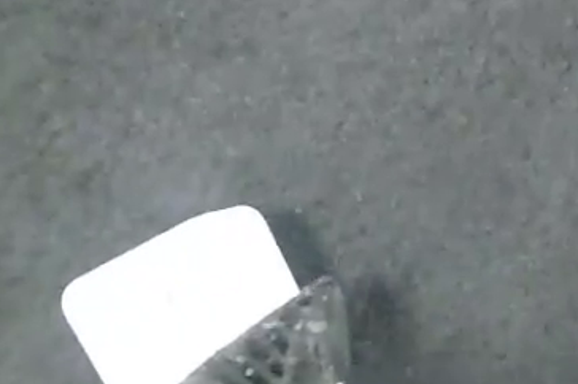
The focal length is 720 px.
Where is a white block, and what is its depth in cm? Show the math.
Position in the image: (178, 303)
Edge pixels: (90, 359), (280, 250)
Span in the image = √((280 - 90)² + (359 - 250)²) = 219 px
Actual span ≈ 3.7 cm
Distance from the camera = focal length · actual span / span in the image = 720 · 3.7 / 219 = 12.2 cm
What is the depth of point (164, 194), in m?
0.13
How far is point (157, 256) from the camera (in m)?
0.12
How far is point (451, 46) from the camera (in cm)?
13.2
